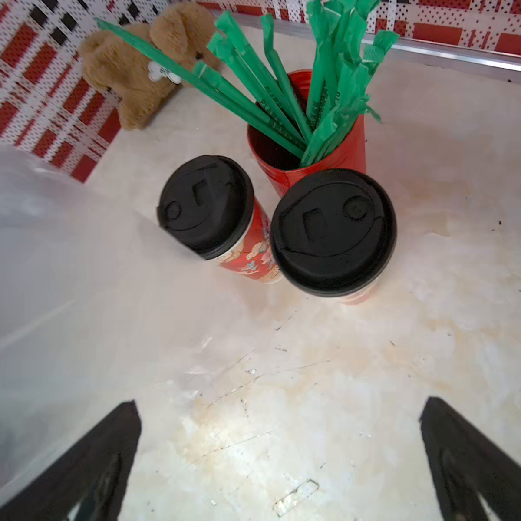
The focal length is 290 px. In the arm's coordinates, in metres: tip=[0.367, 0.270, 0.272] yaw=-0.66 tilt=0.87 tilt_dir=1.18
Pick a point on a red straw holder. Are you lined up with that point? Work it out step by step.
Red straw holder: at (347, 155)
Where the gripper would land if lowered vertically: (345, 390)
Offset right in the image ≈ 0.029 m
Offset up in the image ≈ 0.185 m
Image right, in the arm's axes = (cos(yaw), sin(yaw)) = (cos(-0.66), sin(-0.66)) = (0.790, -0.613)
Image up, in the arm's axes = (-sin(yaw), cos(yaw)) = (0.613, 0.790)
Move = offset right * image right + offset up * image up = 0.029 * (0.790, -0.613) + 0.185 * (0.613, 0.790) = (0.136, 0.128) m
Target = tip + move = (0.367, 0.270) + (0.136, 0.128) = (0.503, 0.398) m
Length of the move = sqrt(0.136^2 + 0.128^2) = 0.187 m
Lined up (within 0.02 m)? 0.187 >= 0.02, so no
